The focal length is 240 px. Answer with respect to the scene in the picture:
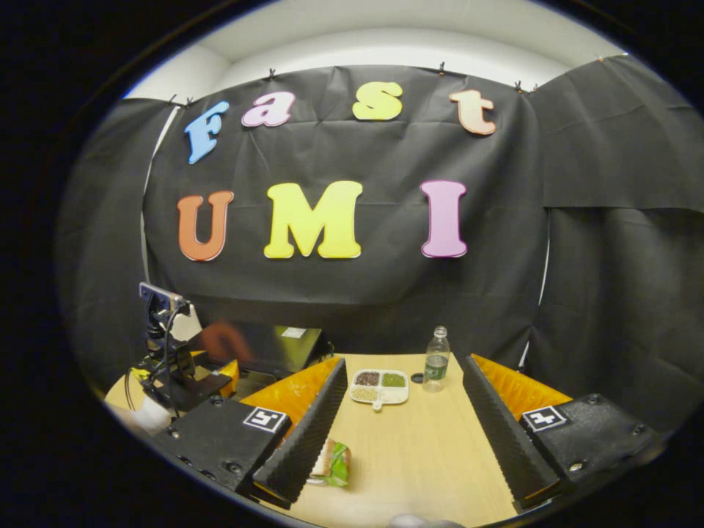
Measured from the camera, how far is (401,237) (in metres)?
0.764

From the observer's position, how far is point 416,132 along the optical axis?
71.3cm

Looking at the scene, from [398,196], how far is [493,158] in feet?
1.345

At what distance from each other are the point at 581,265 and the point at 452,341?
1.893 feet

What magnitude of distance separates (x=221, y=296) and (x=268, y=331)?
1.328 feet

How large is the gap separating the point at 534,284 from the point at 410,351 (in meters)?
0.578

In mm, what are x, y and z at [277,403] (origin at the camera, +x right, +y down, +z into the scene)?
(-40, 74, 90)

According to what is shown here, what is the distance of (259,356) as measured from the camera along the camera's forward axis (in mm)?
452

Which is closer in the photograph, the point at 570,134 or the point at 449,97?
the point at 570,134

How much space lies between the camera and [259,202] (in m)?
0.789

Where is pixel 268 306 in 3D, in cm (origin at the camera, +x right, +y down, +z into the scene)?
(-31.1, 16.8, 80.4)

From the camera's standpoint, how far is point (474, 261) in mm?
739

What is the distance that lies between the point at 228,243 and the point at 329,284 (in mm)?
439

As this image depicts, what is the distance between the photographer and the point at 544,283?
0.683 meters

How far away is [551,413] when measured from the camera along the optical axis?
0.151 ft

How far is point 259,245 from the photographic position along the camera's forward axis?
31.73 inches

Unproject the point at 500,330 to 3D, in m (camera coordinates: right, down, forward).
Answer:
(0.570, 0.300, 0.750)

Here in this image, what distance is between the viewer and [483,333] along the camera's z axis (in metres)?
0.762

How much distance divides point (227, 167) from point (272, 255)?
464 millimetres
